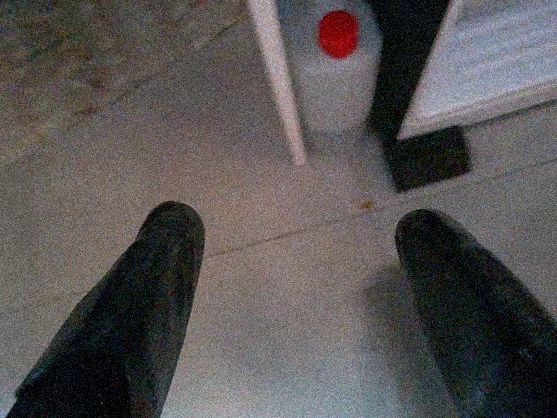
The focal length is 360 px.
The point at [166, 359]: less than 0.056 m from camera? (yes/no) No.
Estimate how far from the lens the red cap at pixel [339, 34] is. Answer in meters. 0.330 m.
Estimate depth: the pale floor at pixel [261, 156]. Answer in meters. 0.580 m.
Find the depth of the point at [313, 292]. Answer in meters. 0.518 m.
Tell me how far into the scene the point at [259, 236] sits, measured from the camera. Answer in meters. 0.550 m.
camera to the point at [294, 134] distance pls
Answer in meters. 0.462 m.
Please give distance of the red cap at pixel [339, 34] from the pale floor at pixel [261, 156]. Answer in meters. 0.276 m.
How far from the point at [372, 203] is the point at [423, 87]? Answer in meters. 0.196 m.
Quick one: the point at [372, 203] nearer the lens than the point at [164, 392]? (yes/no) No.
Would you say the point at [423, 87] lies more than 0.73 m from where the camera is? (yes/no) No.
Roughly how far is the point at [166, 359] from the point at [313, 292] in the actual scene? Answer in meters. 0.461 m.
